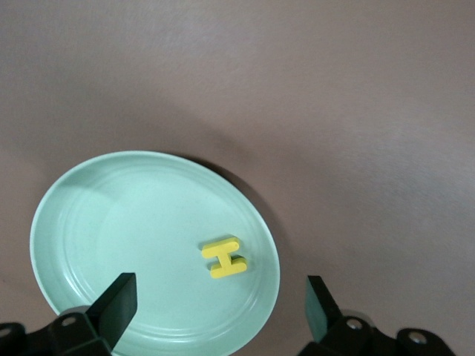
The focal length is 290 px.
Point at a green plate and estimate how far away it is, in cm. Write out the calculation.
Position in the image: (139, 211)
Endpoints: (31, 253), (277, 253)
Size in the image = 277 − 31 = 246 px
Physical size ≈ 19.4 cm
Distance from the camera = focal length × physical size ÷ size in the image = 290 × 19.4 ÷ 246 = 22.9 cm
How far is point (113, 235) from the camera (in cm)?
24.4
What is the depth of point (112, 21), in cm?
19.6
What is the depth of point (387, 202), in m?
0.223
